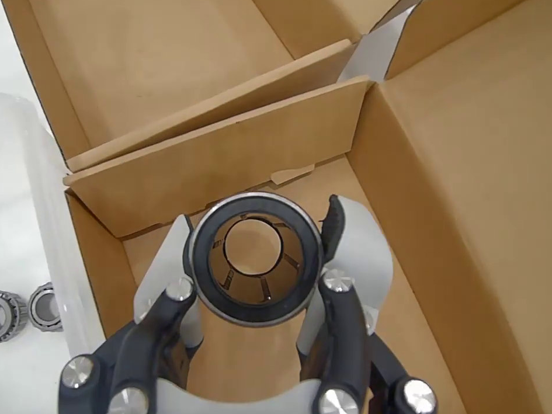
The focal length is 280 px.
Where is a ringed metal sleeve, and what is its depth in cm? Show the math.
Location: (202, 265)
Endpoints: (236, 324), (273, 194)
Size in the image = sqrt((273 - 236)^2 + (324 - 194)^2) = 135 px
True size ≈ 5.1 cm
Depth = focal length * true size / size in the image = 280 * 5.1 / 135 = 10.6 cm
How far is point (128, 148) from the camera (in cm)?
16.6
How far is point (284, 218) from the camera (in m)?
0.110
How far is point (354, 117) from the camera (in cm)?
19.6
